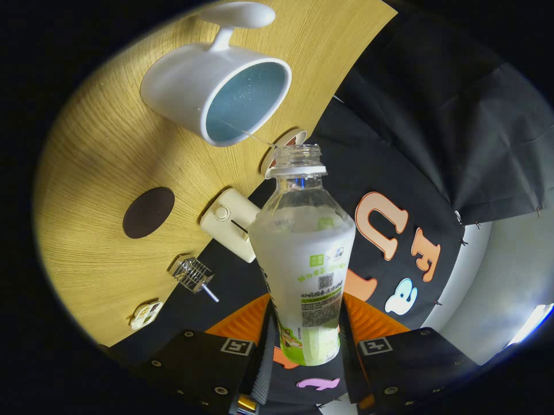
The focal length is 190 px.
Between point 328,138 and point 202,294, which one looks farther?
point 328,138

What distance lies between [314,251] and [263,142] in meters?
0.416

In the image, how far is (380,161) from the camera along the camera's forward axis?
906 mm

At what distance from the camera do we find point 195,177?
0.308 m

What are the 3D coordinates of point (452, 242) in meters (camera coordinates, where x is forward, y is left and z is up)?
(0.907, -1.257, -0.289)

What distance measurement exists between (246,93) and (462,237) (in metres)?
1.768

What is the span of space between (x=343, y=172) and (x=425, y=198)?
2.040 feet

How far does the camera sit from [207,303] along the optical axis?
0.595 meters

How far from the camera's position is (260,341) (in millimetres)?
75

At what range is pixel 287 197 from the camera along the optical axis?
0.096 meters

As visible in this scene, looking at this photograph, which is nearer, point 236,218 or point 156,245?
point 156,245

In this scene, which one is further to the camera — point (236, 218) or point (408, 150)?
point (408, 150)

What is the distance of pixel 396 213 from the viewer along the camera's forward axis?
0.837 m

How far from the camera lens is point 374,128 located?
0.926 m

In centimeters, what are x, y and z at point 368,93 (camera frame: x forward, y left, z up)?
(75.1, -45.1, 71.7)

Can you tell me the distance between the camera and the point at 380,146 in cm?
93.7

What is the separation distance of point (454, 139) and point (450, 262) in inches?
38.79

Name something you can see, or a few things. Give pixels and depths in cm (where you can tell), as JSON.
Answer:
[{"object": "small pale trinket", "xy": [146, 314]}, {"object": "cup", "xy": [216, 91], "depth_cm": 7.7}, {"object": "bottle", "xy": [303, 253], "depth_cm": 8.1}, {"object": "screw", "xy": [211, 294]}, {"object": "pale grey wall", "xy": [511, 270]}, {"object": "wooden table", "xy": [101, 173]}]
